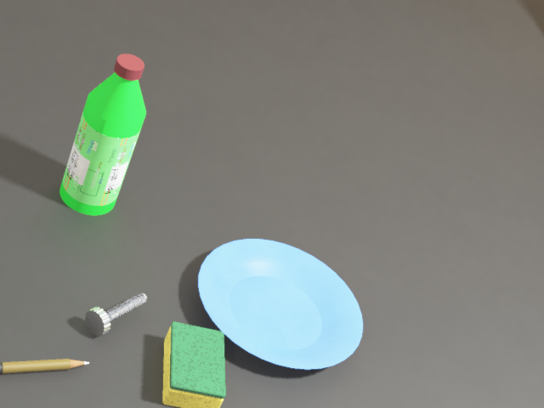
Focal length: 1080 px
1. How far off is the bottle at column 105, row 140 from whoever took this picture?
1.16 m
2. Please report the distance between the lens and the spot at column 240, row 77.
1.56 m
3. For the spot at column 159, row 34 and the pen at column 35, row 365, which is farther from the camera?
the spot at column 159, row 34
4. The bolt at column 104, row 318: less than 0.7 m from camera?
nope
5. Seen from the camera, which is farther off, the spot at column 151, row 122 or the sponge at column 194, row 367?
the spot at column 151, row 122
6. Checking: how far is the spot at column 281, row 8 from my camera right now?
1.77 m
7. Find the depth of the spot at column 410, row 351.
1.25 m
8. Camera-to-spot at column 281, row 343 range?
1.17 m
